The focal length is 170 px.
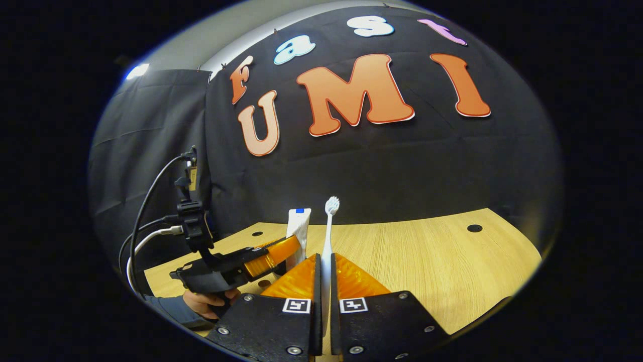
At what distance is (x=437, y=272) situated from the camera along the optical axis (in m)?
0.211

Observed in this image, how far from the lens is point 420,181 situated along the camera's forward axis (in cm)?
43.8

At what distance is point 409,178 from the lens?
0.454m

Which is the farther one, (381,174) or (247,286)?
(381,174)

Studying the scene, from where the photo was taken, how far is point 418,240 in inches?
14.00

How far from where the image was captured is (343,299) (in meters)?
0.063

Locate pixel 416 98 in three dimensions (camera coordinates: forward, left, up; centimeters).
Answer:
(35.8, -28.0, 30.2)

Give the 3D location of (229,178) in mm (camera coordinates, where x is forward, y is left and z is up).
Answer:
(866, 579, 51)

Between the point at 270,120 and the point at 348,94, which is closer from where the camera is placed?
the point at 348,94

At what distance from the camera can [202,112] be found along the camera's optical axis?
80.3cm

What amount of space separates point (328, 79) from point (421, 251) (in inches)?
26.47

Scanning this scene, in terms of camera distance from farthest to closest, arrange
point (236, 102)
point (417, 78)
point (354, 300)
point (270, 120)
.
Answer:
1. point (236, 102)
2. point (270, 120)
3. point (417, 78)
4. point (354, 300)

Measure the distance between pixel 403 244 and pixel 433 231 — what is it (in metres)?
0.110

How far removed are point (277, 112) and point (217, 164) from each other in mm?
570

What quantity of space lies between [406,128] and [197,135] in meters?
1.196

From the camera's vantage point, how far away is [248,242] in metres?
0.541

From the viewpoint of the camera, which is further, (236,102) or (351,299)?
(236,102)

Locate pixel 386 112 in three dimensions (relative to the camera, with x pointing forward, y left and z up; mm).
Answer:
(424, -190, 255)

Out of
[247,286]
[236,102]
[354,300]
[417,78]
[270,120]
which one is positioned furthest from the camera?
[236,102]

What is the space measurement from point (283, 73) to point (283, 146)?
1.311 feet

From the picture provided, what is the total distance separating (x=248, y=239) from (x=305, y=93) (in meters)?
0.691

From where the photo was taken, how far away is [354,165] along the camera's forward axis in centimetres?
53.1

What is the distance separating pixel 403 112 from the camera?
0.398m
